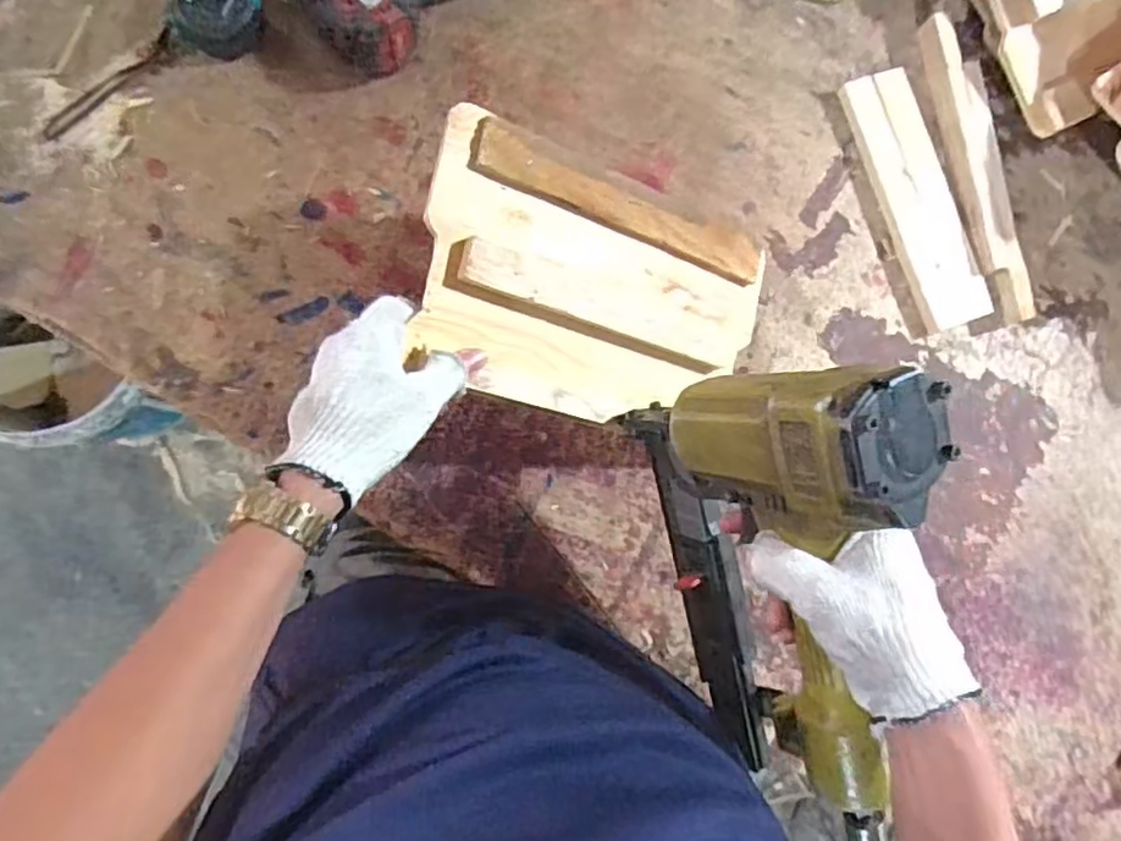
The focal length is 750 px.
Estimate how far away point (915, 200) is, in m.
0.646
